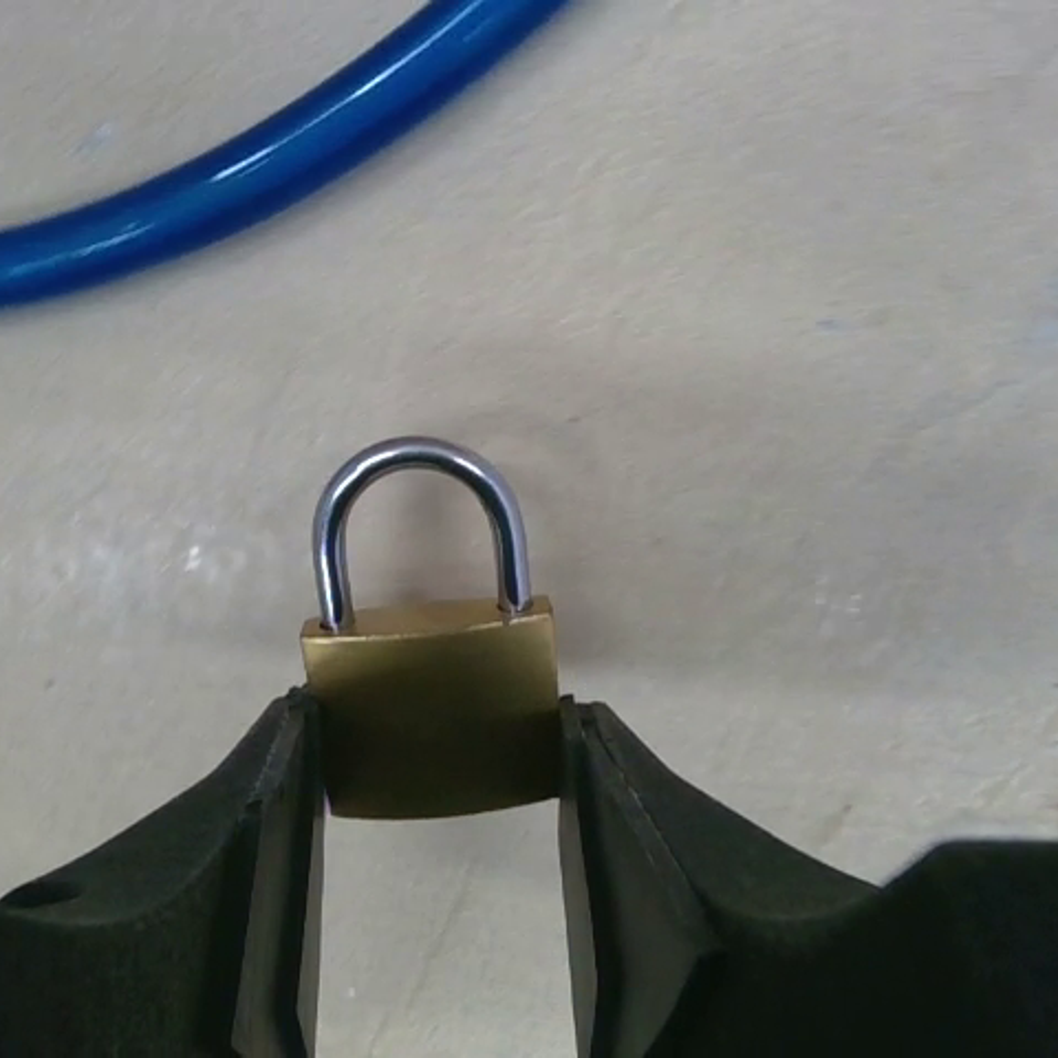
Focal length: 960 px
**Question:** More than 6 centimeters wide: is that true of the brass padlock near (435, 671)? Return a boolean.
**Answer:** False

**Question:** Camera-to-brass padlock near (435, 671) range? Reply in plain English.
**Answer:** Relative to the camera, the brass padlock near (435, 671) sits at a depth of 13.4 centimeters.

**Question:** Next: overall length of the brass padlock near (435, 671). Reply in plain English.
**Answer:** The maximum extent of the brass padlock near (435, 671) is roughly 5.6 centimeters.

